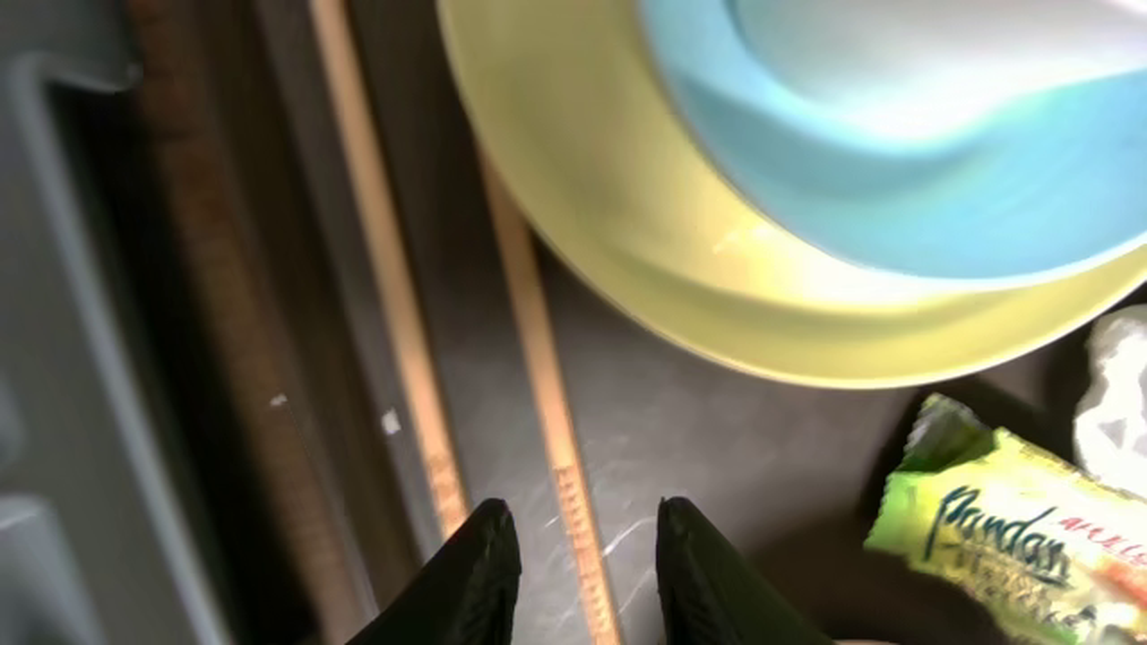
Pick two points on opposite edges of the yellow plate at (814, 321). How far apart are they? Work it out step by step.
Real size ~ 14.1 cm
Edge pixels: (457, 81), (1027, 350)
Size in the image = sqrt((1027 - 457)**2 + (350 - 81)**2) = 630 px
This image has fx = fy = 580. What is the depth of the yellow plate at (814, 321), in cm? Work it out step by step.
Depth = focal length * real size / size in the image = 580 * 14.1 / 630 = 13.0 cm
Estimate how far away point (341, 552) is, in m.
0.15
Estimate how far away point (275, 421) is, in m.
0.15
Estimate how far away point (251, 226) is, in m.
0.14
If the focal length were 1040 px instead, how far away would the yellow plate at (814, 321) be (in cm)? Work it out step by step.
Depth = focal length * real size / size in the image = 1040 * 14.1 / 630 = 23.3 cm
